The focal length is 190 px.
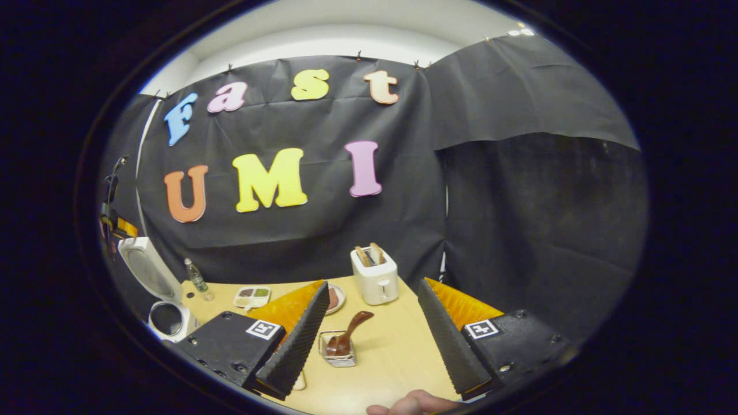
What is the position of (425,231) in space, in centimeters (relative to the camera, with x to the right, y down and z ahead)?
(32.0, 13.0, 104.5)

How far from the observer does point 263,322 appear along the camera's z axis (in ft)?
0.212

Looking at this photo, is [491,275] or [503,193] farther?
[491,275]

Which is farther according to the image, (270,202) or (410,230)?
(410,230)

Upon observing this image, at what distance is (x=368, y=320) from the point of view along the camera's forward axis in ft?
1.614

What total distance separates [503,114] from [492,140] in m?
0.159

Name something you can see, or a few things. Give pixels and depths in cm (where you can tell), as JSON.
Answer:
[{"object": "white toaster", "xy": [375, 275], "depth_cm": 54.4}, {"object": "wooden table", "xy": [392, 351]}, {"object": "wire chopstick holder", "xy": [338, 353]}]

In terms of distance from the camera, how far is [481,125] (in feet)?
2.143

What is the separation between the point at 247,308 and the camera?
485mm

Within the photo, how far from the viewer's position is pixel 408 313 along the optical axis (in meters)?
0.510

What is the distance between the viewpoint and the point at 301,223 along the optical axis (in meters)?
0.840

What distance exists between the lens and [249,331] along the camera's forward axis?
2.12 inches

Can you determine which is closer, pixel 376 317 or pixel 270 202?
pixel 376 317

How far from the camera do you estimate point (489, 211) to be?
0.752m

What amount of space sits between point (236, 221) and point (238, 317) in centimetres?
87.5

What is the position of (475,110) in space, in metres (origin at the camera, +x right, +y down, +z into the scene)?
(0.502, -0.551, 0.659)

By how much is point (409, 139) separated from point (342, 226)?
654 mm

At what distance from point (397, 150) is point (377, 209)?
380 mm
